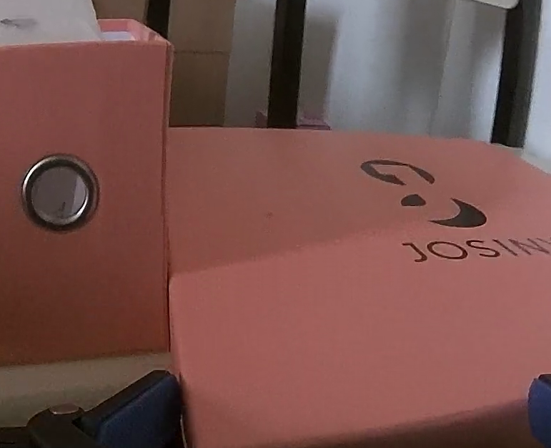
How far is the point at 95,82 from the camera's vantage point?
0.16 metres

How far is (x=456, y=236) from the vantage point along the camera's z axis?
9.93 inches

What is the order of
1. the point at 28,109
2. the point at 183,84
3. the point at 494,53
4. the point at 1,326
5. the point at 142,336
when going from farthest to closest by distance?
the point at 183,84 > the point at 494,53 > the point at 142,336 > the point at 1,326 > the point at 28,109

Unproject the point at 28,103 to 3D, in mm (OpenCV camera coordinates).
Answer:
(-80, -39, 157)

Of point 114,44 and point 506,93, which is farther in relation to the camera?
point 506,93

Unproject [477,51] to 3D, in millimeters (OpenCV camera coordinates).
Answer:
(301, -268, 750)

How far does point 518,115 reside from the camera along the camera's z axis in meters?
0.65

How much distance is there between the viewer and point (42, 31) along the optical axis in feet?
0.57

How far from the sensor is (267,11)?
1391 mm

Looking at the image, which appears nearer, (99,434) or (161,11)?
(99,434)

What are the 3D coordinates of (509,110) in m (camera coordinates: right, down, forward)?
(0.303, -0.153, 0.646)

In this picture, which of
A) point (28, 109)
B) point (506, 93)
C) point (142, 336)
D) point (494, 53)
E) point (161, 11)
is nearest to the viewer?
point (28, 109)

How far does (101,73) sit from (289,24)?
0.39 meters

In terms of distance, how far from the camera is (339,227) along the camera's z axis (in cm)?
25.2

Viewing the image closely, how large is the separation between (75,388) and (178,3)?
0.87m

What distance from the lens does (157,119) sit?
174 millimetres

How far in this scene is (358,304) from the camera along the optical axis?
190 mm

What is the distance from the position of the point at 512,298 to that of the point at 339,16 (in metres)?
1.11

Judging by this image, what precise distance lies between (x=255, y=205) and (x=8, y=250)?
0.14m

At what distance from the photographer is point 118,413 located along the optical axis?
4.23 inches

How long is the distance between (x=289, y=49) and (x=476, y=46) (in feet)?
1.24

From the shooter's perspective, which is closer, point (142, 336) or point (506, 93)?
point (142, 336)

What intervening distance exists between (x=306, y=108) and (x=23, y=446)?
1.35 m
